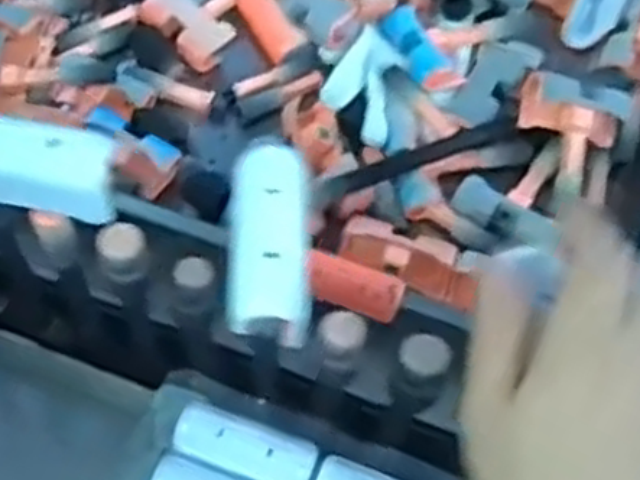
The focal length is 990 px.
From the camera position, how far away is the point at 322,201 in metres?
0.670

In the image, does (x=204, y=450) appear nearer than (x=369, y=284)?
Yes

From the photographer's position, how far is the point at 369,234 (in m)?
0.676

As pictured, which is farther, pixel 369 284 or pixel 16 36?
pixel 16 36

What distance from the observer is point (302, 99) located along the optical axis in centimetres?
72.4

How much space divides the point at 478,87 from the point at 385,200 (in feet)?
0.387

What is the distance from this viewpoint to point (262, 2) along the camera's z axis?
0.755 meters

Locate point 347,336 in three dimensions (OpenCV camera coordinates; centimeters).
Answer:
(1.2, 4.3, 45.6)

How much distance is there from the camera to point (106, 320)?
0.582 meters

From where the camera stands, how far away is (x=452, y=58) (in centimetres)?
74.6

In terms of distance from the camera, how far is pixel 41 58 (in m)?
0.724

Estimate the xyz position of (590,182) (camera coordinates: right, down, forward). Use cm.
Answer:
(19.0, -4.1, 71.9)

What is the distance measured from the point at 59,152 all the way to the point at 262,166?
8.5 cm

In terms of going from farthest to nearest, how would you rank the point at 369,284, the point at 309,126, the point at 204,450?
the point at 309,126 → the point at 369,284 → the point at 204,450

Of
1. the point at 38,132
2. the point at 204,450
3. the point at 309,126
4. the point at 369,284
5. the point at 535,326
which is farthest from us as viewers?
the point at 309,126

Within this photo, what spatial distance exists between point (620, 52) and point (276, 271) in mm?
474

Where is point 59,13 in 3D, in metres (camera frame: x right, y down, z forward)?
(-0.205, -0.178, 0.761)

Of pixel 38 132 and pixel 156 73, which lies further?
pixel 156 73

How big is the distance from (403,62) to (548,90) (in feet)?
0.345

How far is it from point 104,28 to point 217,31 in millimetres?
90

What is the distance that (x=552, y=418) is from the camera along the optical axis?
0.340 metres

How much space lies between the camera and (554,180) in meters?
0.706

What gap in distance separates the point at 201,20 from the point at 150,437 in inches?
13.20
